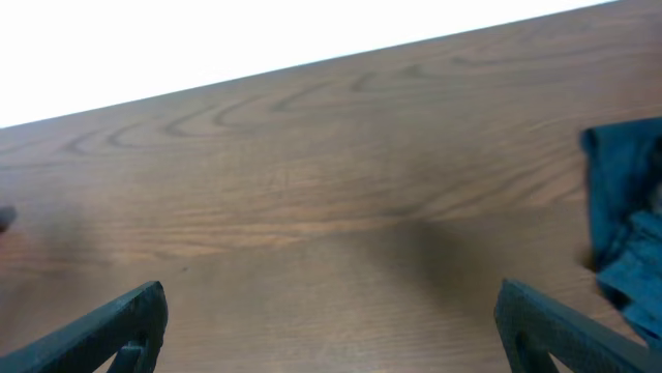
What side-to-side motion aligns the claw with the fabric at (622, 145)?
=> 13.0 inches right
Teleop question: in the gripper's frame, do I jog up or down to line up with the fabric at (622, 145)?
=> down
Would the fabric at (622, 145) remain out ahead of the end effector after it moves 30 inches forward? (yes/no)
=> no
